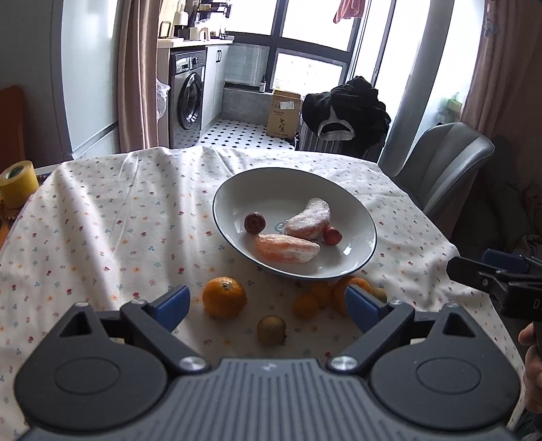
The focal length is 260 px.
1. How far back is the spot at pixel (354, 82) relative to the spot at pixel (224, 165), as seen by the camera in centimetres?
68.7
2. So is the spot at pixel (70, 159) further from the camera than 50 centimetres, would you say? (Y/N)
Y.
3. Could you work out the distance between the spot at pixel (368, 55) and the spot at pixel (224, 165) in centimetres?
224.0
